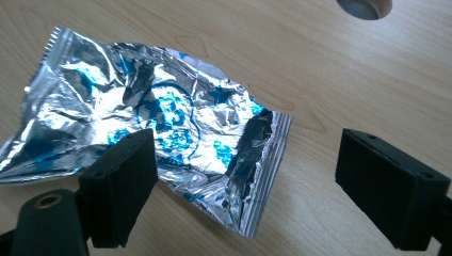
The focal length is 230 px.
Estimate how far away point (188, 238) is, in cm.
13.1
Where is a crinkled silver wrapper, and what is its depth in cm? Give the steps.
Pixel: (110, 90)
Endpoints: (24, 102), (281, 158)
Size in the image = sqrt((281 - 24)**2 + (158 - 102)**2) = 263 px
True size ~ 15.8 cm
Depth = focal length * true size / size in the image = 230 * 15.8 / 263 = 13.8 cm
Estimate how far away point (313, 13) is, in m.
0.194
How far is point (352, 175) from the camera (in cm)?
8.8
